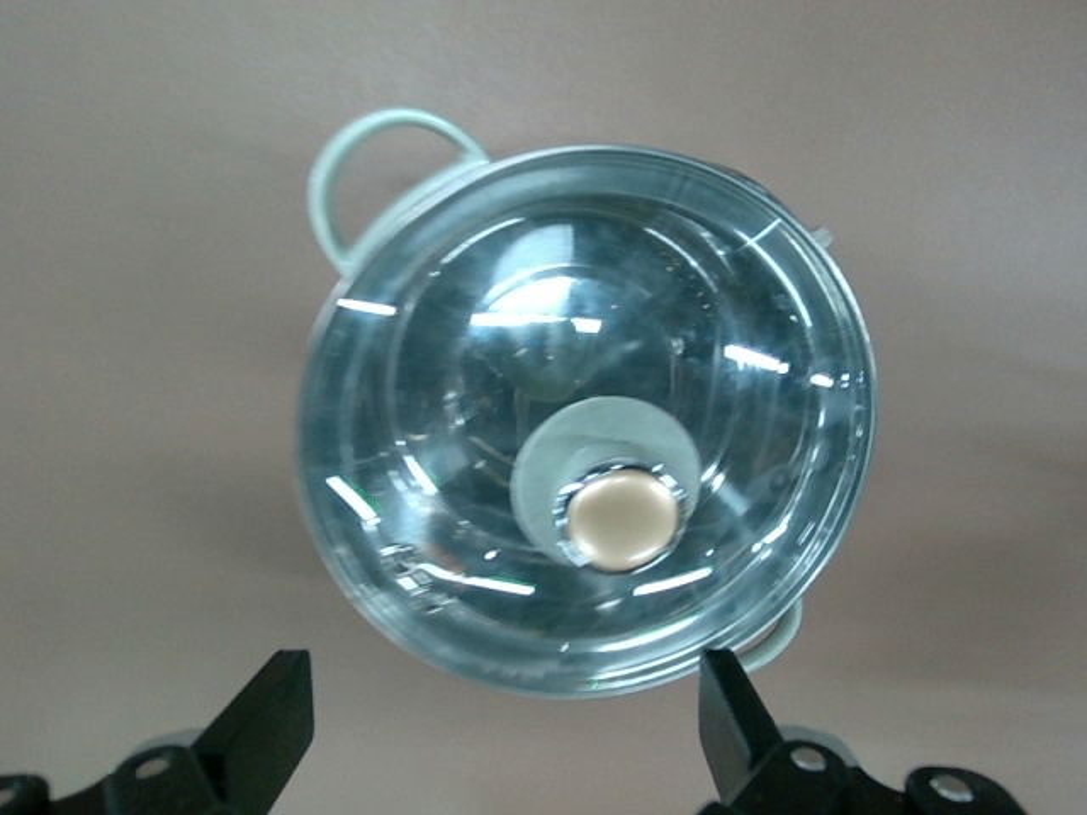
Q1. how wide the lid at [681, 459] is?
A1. Around 24.3 cm across.

